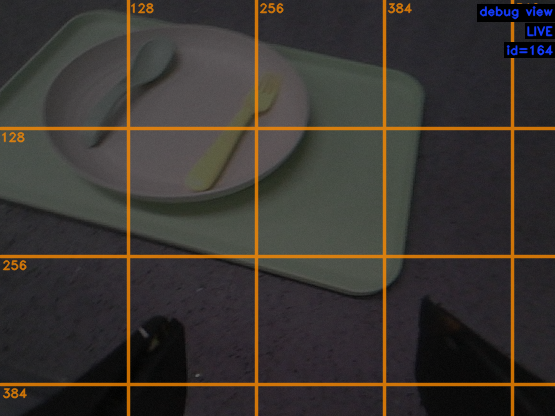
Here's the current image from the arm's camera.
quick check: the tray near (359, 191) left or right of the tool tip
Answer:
right
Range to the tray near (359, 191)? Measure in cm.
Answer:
39.3 centimeters
